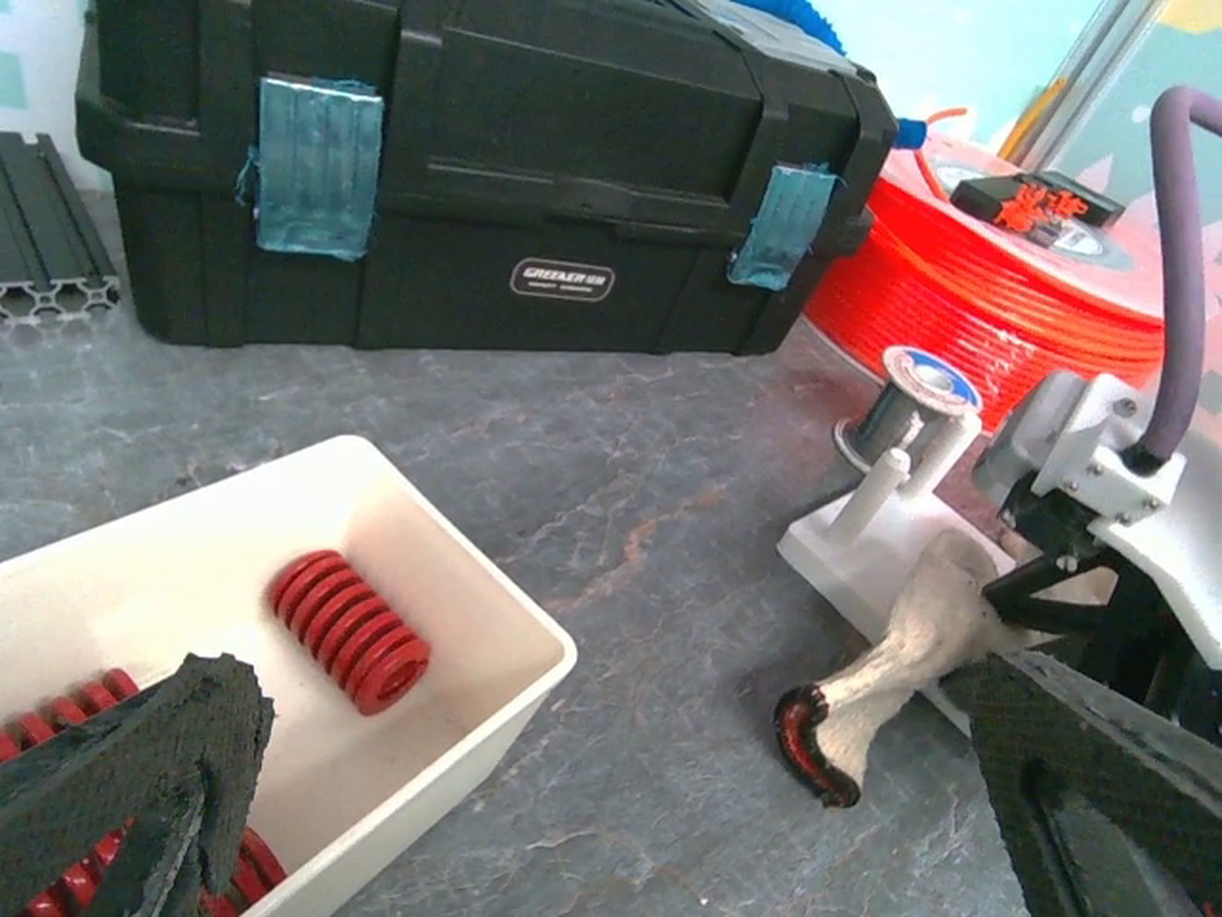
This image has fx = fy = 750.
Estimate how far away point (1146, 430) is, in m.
0.203
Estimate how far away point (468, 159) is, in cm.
34.0
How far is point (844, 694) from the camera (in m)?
0.273
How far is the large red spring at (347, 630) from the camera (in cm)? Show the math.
True span ≈ 5.8 cm
Edges: (287, 568), (407, 691)
Span in the image = √((407 - 287)² + (691 - 568)²) = 172 px
Distance from the camera = focal length × true span / span in the image = 750 × 5.8 / 172 = 25.3 cm
